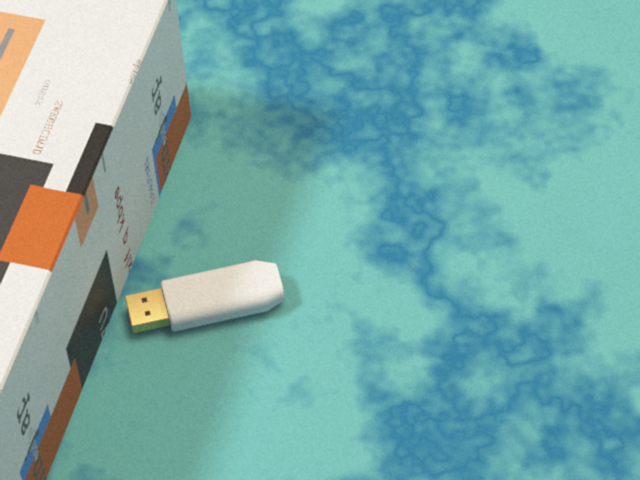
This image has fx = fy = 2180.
Question: What's the depth to the plug at [207, 297] in inches? Use a full sentence.
Answer: The plug at [207, 297] sits 27.0 inches from the camera.

Question: Could you figure out which of the point at [186, 37] and the point at [81, 292] is farther away? Use a full sentence.
Answer: Comparing how far the point at [186, 37] and the point at [81, 292] are from the camera, the farther is the point at [186, 37].

Question: What's the depth of the point at [237, 163] in this frame in inches? Use a full sentence.
Answer: The camera is separated from the point at [237, 163] by 28.8 inches.

Question: Quick one: depth of the point at [15, 27] in inches? Use a full sentence.
Answer: The estimated depth of the point at [15, 27] from the camera is 26.8 inches.

Question: distance from camera to the point at [275, 86] in inches? Use a full sentence.
Answer: The estimated depth of the point at [275, 86] from the camera is 29.5 inches.

Question: dist the plug at [207, 297] to the point at [247, 380] in inches? Use a full sentence.
Answer: From the plug at [207, 297] to the point at [247, 380] it is 1.2 inches.

